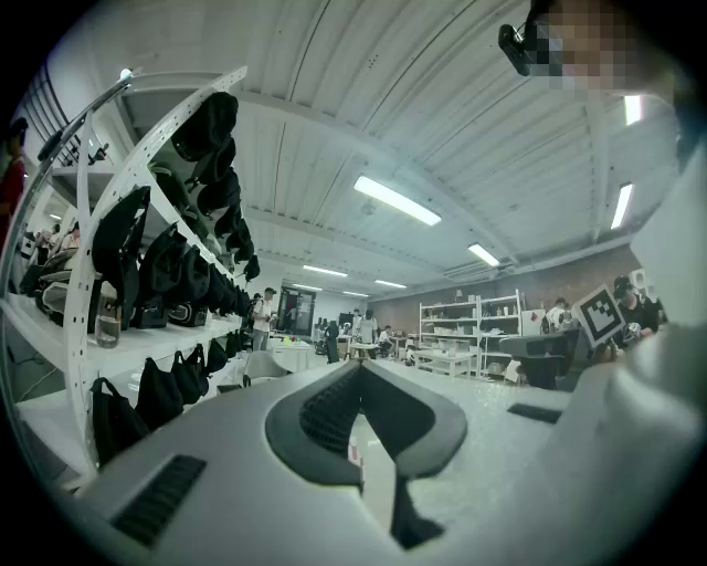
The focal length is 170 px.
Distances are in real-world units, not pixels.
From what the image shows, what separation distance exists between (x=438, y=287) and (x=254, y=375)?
5.021 metres

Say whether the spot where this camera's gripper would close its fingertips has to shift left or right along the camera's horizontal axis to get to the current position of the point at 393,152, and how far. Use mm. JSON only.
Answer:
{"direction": "right", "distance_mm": 373}

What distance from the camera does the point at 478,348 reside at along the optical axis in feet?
10.567

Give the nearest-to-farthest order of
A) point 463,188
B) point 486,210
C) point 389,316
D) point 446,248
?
point 463,188 < point 486,210 < point 446,248 < point 389,316

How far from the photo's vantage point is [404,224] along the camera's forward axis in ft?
8.921

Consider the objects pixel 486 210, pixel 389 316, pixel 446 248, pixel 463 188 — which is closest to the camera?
pixel 463 188

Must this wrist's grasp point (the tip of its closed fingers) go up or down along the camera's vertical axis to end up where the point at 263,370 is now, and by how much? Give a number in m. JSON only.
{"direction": "down", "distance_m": 0.903}

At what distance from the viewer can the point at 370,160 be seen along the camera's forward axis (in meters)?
1.600

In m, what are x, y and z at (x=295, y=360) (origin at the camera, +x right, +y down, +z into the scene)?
(-1.179, 1.611, 2.982)

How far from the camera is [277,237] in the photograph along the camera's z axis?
11.378 ft

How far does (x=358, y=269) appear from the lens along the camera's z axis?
510.3 cm

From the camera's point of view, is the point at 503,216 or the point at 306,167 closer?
the point at 306,167

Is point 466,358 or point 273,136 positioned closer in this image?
point 273,136

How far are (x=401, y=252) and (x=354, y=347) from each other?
237.4 cm

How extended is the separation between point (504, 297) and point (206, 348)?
494.6 cm

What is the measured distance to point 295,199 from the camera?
2.312 metres

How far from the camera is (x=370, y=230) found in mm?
3017

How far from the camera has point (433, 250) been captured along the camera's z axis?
3.472 metres

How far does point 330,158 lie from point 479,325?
4476 millimetres

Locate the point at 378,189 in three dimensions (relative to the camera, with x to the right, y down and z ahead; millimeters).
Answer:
(235, -918, 1571)

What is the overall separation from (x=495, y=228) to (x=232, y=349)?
12.976 feet

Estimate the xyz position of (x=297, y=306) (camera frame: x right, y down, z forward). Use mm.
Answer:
(-1790, 854, 4972)

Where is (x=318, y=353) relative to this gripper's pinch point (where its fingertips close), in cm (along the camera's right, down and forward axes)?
(-122.8, 241.1, 509.3)

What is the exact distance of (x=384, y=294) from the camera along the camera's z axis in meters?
6.162

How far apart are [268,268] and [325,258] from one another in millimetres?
1833

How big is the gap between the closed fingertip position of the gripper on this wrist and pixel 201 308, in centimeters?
95.0
